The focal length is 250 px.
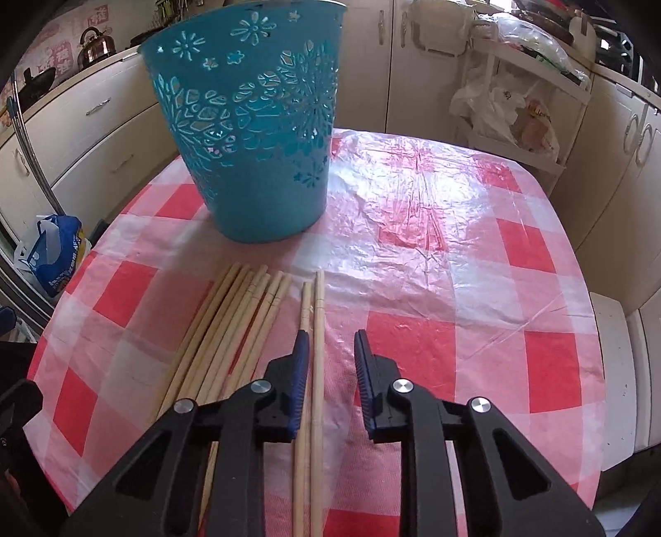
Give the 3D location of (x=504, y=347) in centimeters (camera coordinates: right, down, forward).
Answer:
(10.9, 4.4, 12.9)

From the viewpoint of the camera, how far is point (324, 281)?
163mm

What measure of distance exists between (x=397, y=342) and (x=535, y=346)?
101 mm

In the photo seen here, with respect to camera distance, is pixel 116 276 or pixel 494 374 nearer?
pixel 494 374

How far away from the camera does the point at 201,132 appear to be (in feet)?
0.34

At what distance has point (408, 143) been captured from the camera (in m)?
0.28

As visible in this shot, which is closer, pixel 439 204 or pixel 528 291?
pixel 528 291

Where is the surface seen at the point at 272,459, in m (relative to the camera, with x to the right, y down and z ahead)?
(-0.030, 0.091, 0.100)

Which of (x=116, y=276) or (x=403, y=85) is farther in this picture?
(x=403, y=85)

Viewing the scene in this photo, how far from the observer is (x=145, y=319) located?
14.6 cm

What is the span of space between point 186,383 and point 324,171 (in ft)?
0.54

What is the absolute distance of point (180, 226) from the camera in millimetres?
201

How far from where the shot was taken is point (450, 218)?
0.646 ft

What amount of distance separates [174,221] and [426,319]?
23.0 cm

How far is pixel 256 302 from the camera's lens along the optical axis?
0.503ft

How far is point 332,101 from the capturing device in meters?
0.13

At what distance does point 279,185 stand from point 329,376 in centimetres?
11.4

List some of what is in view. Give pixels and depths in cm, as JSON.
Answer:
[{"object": "blue basket", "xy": [256, 136], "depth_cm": 11.3}, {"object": "chopsticks", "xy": [231, 330], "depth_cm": 14.1}]
